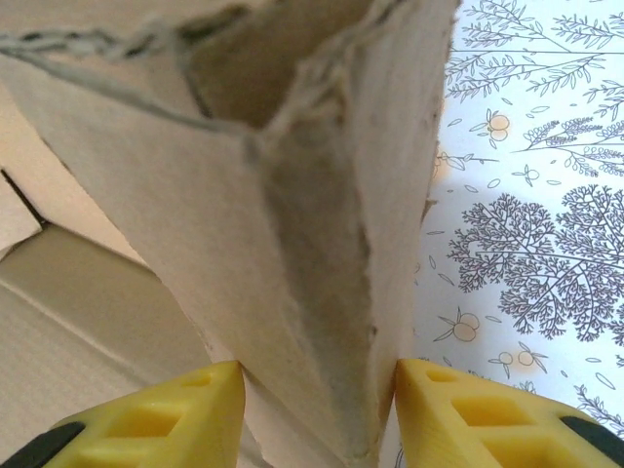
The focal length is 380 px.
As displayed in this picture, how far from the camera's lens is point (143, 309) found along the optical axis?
214mm

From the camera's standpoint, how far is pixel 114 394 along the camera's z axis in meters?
0.19

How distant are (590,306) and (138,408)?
0.20m

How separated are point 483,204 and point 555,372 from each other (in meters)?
0.09

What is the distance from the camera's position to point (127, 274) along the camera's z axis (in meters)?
0.23

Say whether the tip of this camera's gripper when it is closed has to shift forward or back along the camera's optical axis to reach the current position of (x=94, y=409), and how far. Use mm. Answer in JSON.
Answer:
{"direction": "back", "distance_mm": 25}

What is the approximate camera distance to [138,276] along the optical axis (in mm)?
231

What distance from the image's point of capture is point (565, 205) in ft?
0.65

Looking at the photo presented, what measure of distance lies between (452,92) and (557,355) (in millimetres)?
158

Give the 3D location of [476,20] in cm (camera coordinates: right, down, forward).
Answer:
(10.3, -13.6, 24.0)

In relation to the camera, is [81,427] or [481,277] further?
[481,277]

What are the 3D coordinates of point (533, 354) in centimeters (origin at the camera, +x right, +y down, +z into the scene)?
(10.8, 6.0, 18.7)

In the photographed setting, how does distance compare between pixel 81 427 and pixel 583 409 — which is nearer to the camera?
pixel 81 427

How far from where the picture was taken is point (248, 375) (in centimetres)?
9.8

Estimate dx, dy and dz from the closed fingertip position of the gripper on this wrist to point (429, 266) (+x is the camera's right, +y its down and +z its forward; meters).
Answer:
(0.063, -0.017, 0.120)

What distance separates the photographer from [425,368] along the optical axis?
0.273ft

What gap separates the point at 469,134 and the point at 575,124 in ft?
0.18

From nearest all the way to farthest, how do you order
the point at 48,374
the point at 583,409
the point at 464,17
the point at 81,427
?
the point at 81,427, the point at 583,409, the point at 48,374, the point at 464,17

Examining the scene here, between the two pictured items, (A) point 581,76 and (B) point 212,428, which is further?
(A) point 581,76

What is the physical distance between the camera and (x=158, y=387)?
76 millimetres

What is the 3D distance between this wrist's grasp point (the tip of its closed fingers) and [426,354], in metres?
0.13

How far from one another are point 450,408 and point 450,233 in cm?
15.9

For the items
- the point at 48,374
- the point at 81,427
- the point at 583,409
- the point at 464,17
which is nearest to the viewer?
the point at 81,427

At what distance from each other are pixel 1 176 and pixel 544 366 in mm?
333

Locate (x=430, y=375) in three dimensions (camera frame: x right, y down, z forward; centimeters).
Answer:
(2.5, 3.0, 8.1)

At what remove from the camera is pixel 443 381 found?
7.8 cm

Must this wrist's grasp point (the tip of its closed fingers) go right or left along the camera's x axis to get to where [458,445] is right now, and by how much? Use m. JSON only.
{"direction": "right", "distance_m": 0.020}
